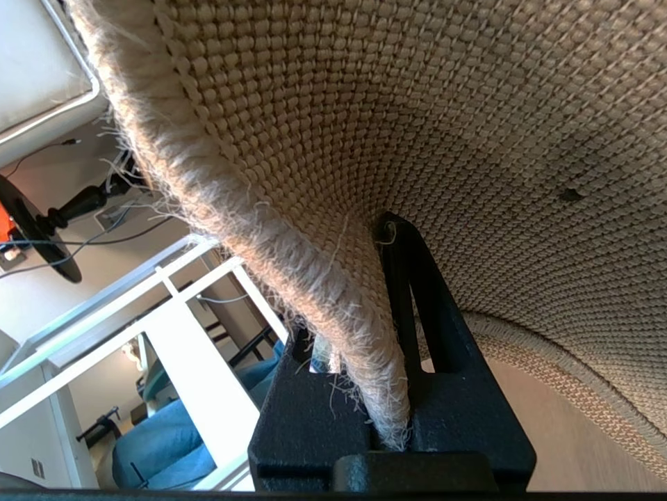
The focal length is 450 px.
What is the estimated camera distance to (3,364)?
1.05 m

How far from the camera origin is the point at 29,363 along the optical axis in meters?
1.05

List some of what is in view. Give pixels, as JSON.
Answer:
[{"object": "blue cushion", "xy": [160, 444]}]

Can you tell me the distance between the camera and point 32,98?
40.06 inches

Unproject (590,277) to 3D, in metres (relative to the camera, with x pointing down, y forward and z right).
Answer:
(0.009, 0.156, 0.089)

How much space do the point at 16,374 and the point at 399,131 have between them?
1217mm

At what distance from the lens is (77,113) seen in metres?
1.06

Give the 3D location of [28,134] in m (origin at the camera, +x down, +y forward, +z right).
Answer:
(-0.272, 1.026, -0.718)

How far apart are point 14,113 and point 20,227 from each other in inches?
18.92

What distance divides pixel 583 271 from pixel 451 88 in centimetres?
8.0

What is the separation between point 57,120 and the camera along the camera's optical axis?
1045mm

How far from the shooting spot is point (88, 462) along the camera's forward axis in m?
1.03

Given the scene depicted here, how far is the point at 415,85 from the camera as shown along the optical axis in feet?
0.41

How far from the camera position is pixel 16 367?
102.8 cm
